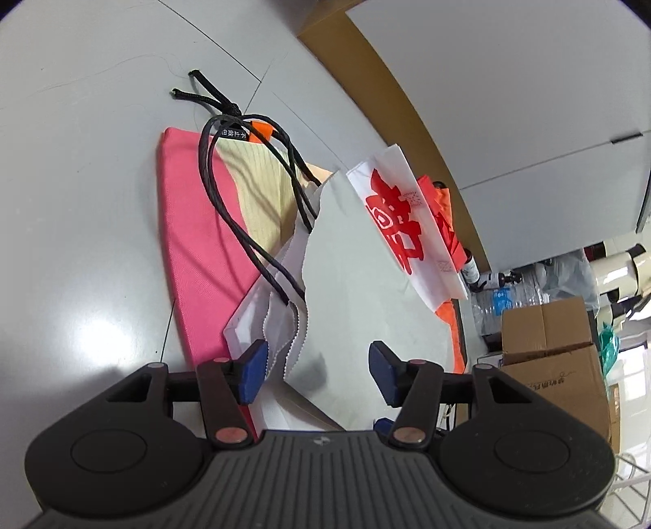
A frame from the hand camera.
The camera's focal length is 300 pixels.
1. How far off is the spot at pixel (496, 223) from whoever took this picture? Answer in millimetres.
745 millimetres
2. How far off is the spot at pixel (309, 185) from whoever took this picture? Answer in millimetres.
266 millimetres
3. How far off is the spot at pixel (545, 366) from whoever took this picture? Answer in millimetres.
504 millimetres
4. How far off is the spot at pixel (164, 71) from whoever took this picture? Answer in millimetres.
175 millimetres
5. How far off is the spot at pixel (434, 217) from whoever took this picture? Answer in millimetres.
382 millimetres
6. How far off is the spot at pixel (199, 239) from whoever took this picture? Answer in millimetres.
167 millimetres
